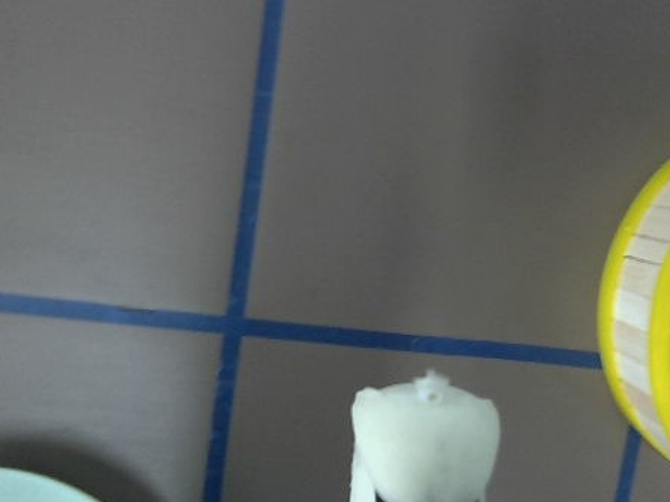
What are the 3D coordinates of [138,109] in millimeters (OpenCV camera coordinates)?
(-99, -71, 357)

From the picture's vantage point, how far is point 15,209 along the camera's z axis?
35.9 cm

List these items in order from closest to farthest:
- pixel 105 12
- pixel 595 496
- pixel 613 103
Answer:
pixel 105 12, pixel 613 103, pixel 595 496

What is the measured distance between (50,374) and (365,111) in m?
0.216

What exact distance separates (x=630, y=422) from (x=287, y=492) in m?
0.201

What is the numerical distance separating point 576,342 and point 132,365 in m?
0.247

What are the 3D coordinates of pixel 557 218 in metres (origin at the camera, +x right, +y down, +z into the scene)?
(0.124, -0.018, 0.380)

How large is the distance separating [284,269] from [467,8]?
16.8cm

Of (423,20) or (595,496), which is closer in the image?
(423,20)

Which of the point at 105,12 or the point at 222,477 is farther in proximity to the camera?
the point at 222,477

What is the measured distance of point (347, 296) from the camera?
37.7cm

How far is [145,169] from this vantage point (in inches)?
14.22

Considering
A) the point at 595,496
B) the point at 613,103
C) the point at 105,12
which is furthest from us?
the point at 595,496

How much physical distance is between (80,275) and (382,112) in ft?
0.586

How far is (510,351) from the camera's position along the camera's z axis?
0.388 m

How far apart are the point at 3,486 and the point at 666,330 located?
0.350 meters

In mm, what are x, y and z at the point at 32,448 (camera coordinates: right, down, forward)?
(-161, 106, 374)

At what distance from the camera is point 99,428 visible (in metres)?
0.375

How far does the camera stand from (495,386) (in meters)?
0.389

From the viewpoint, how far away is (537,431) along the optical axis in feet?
1.295

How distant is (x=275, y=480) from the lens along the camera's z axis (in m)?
0.386

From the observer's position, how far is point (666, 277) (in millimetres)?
335

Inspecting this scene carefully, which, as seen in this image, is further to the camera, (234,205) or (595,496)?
(595,496)
